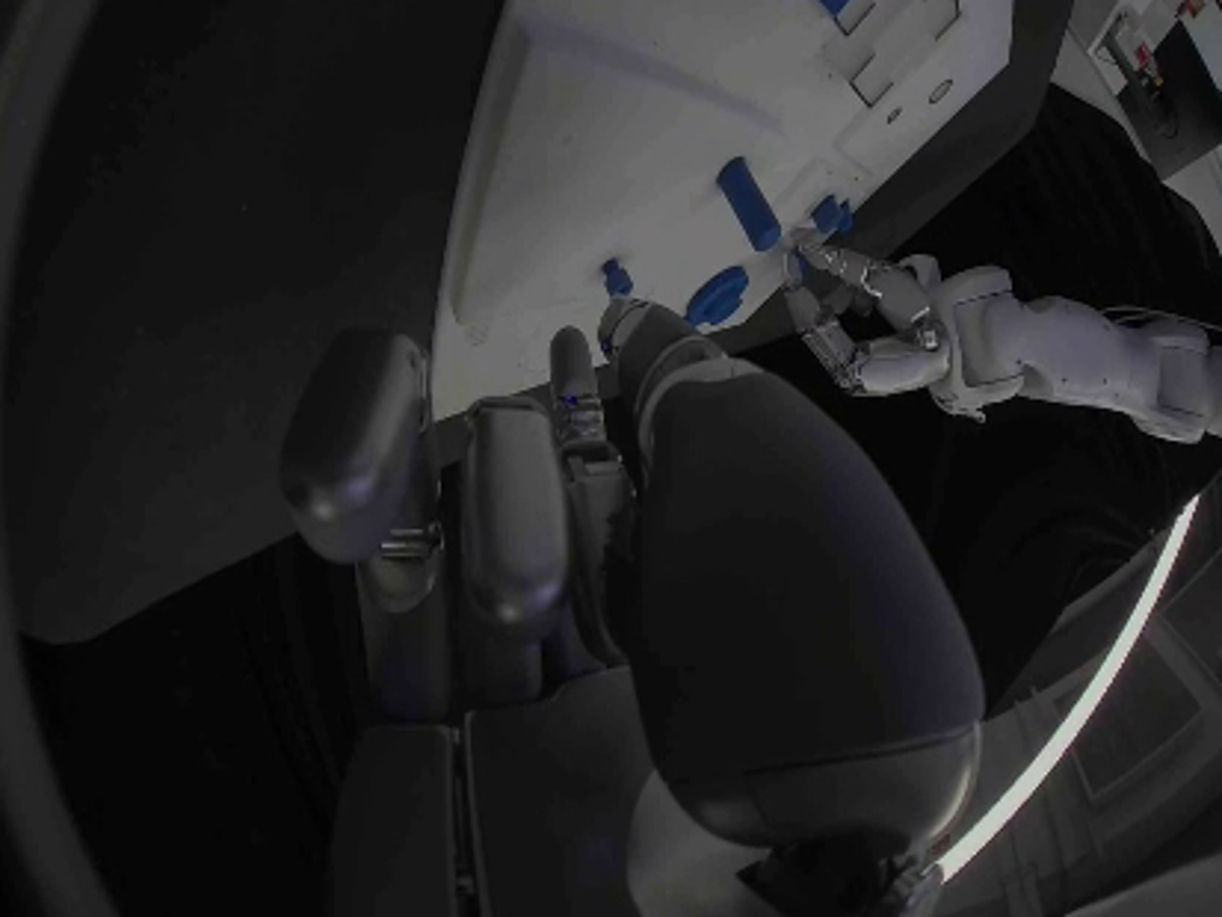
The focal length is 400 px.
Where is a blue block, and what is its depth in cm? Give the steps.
Pixel: (758, 223)
Edge pixels: (728, 166), (770, 244)
Size in pixels = √((770 − 728)² + (244 − 166)²) = 89 px
Real size ≈ 3.6 cm
Depth = focal length × real size / size in pixels = 400 × 3.6 / 89 = 16.2 cm
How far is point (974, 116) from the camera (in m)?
0.30
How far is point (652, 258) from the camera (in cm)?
20.9
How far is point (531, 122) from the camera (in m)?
0.10
